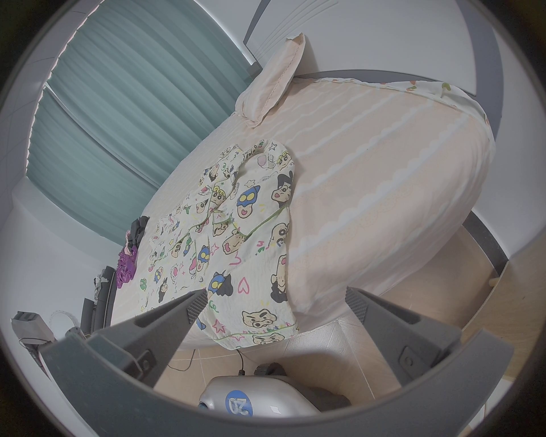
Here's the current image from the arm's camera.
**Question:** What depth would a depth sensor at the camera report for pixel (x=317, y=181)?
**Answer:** 21.1cm

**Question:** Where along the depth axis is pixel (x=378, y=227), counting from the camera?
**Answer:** 13.9cm

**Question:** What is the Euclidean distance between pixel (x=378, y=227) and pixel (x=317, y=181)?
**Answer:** 10.9cm

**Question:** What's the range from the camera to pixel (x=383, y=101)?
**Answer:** 20.9cm

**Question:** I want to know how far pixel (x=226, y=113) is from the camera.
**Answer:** 132.9cm

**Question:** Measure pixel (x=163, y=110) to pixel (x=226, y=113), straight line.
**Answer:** 66.7cm

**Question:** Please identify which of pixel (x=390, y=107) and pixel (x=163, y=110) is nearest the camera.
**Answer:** pixel (x=390, y=107)

